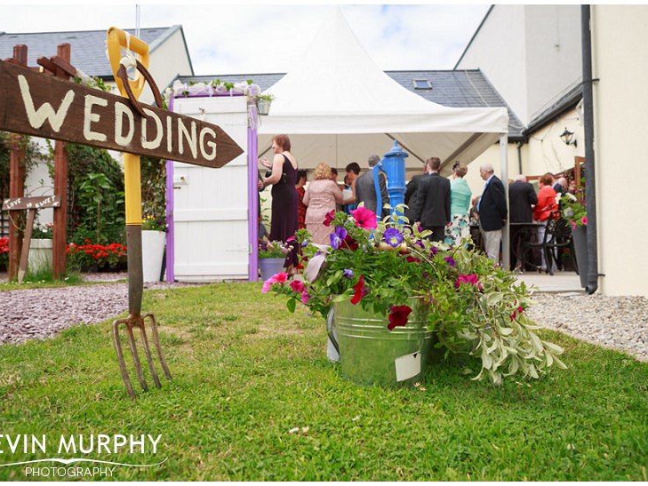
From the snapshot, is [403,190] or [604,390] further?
[403,190]

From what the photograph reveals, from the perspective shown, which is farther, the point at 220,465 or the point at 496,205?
the point at 496,205

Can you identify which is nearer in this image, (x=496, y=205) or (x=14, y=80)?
(x=14, y=80)

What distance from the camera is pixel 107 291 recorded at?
4277 mm

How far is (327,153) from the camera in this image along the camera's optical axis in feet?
30.9

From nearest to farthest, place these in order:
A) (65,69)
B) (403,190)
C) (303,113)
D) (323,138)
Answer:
(403,190) → (65,69) → (303,113) → (323,138)

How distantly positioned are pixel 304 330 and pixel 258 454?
5.02 feet

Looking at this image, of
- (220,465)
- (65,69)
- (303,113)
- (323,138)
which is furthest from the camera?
(323,138)

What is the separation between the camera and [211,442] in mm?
1271

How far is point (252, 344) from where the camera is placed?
2.36 meters

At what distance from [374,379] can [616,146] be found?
378 centimetres

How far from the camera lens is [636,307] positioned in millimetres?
3610

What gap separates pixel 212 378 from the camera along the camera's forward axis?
178cm

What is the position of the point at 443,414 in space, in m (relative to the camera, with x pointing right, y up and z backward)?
(0.38, -0.55, -1.47)

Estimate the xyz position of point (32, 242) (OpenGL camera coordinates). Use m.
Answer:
(-3.51, 0.01, -5.46)

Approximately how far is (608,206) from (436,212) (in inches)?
70.3

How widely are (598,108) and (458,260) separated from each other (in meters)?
3.70

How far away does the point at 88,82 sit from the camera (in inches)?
218

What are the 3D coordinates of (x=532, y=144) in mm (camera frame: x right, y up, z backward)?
(5226, 2480, -11609)

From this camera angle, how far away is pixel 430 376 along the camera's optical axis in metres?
1.82

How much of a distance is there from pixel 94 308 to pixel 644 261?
14.6ft

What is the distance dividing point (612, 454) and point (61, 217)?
5501 millimetres

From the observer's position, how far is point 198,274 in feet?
18.6
